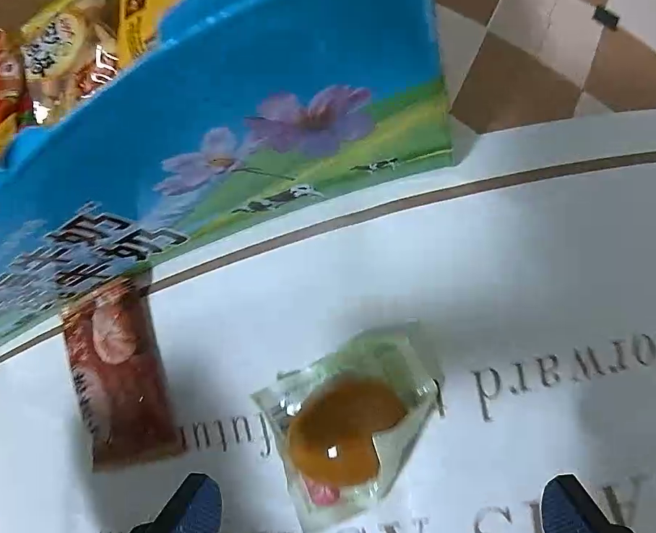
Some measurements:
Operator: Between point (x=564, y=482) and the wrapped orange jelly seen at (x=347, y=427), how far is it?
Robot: About 7.4 centimeters apart.
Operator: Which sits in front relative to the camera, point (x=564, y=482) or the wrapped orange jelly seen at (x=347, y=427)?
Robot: That's point (x=564, y=482).
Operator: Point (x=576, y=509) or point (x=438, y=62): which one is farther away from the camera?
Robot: It would be point (x=438, y=62).
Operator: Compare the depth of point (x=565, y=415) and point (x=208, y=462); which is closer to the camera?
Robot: Going with point (x=565, y=415).
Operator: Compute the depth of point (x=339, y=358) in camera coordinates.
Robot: 16.6 centimeters from the camera.
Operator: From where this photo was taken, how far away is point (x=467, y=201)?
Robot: That's 16.1 centimeters.
